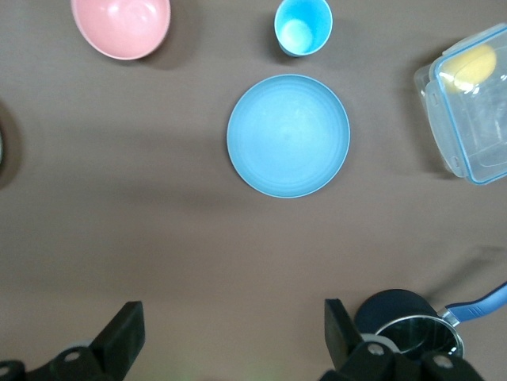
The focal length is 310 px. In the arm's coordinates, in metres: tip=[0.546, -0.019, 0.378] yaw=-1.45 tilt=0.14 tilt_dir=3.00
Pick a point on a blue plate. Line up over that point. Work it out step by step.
Blue plate: at (289, 130)
Spot straight below the gripper: (254, 172)
Error right in the image ≈ 0.059 m
Error up in the image ≈ 0.071 m
Image right, in the arm's axes = (cos(yaw), sin(yaw)) = (cos(-1.45), sin(-1.45)) = (0.121, -0.993)
Image up, in the arm's axes = (-sin(yaw), cos(yaw)) = (0.993, 0.121)
Move = error right * image right + error up * image up = 0.059 * (0.121, -0.993) + 0.071 * (0.993, 0.121) = (0.078, -0.050) m
Target = tip + move = (0.546, -0.019) + (0.078, -0.050) = (0.624, -0.069) m
Distance to move = sqrt(0.078^2 + (-0.050)^2) = 0.093 m
Lined up to begin with (within 0.02 m)? 0.093 >= 0.02, so no
